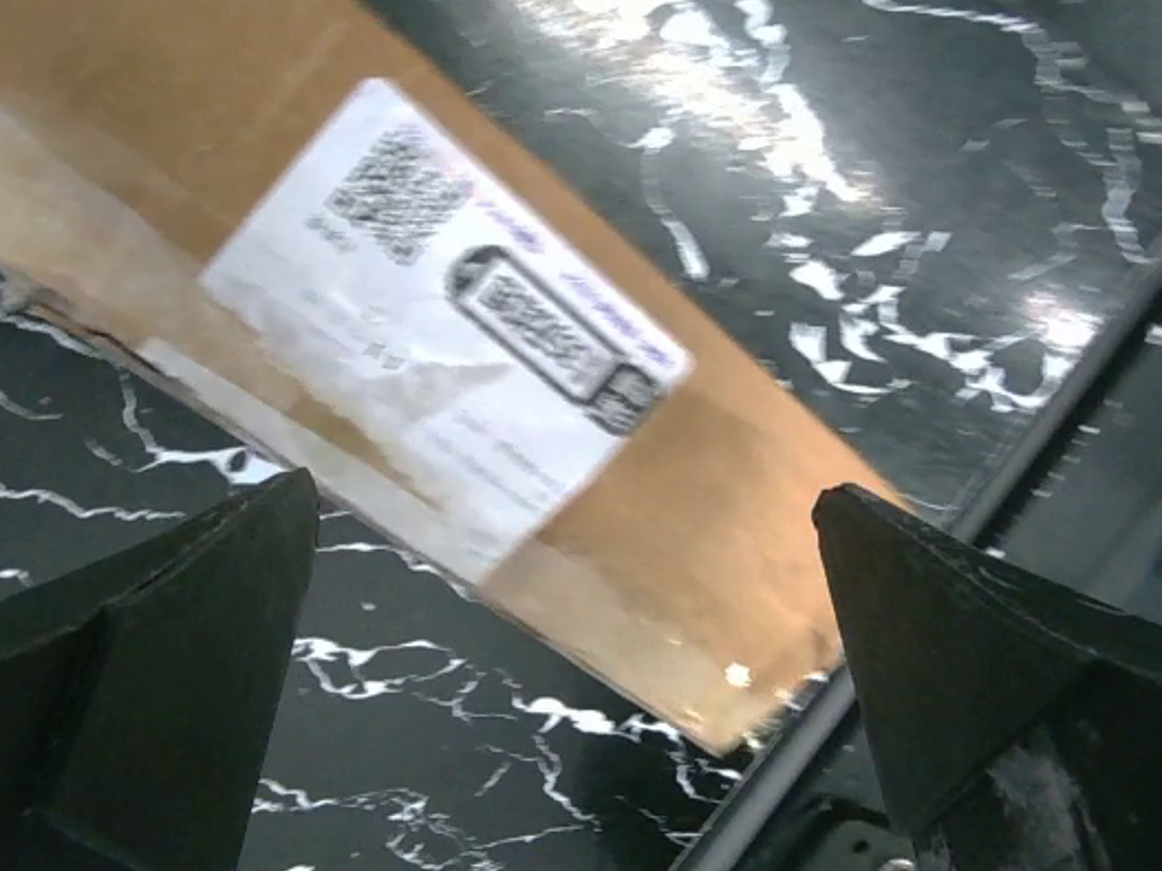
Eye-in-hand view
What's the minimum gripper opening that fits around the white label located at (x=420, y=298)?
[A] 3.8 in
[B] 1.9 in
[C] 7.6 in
B
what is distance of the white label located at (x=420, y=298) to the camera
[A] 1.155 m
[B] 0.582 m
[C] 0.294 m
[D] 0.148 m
D
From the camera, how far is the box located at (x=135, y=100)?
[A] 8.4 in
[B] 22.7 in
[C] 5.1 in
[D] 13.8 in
C
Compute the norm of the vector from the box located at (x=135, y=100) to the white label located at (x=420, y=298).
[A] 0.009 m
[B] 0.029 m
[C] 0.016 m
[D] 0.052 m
D
